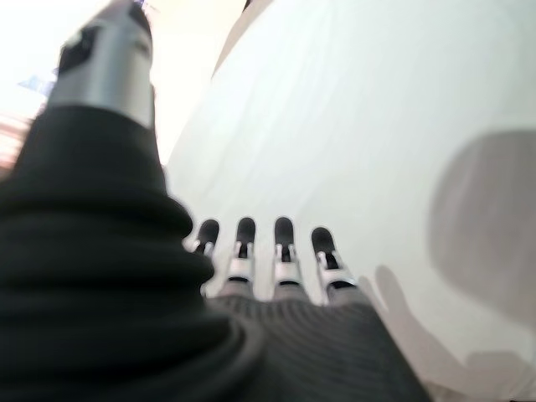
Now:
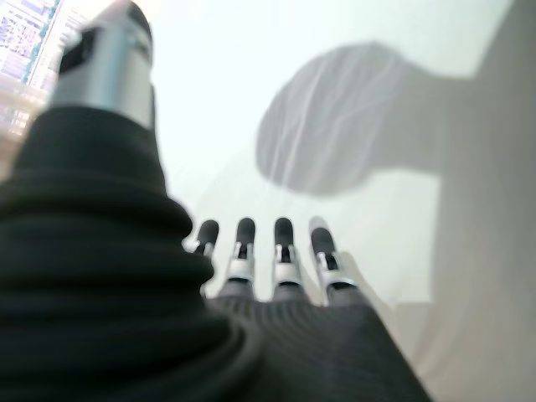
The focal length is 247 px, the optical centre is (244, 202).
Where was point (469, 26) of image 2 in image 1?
out of view
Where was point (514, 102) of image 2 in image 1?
out of view
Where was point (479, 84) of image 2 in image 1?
out of view
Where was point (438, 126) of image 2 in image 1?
out of view
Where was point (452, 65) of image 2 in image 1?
out of view
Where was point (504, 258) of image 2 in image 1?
out of view
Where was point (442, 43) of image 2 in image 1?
out of view
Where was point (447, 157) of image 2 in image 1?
out of view
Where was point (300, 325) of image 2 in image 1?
on the gripper
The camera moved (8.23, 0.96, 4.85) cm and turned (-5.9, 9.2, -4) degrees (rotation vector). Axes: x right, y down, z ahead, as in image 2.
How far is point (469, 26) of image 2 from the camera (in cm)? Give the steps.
In image 1: out of view, so can't triangulate
Depth by eye ≈ 16.1 cm
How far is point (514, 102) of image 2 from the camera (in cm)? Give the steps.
In image 1: out of view, so can't triangulate
Depth by eye ≈ 14.2 cm
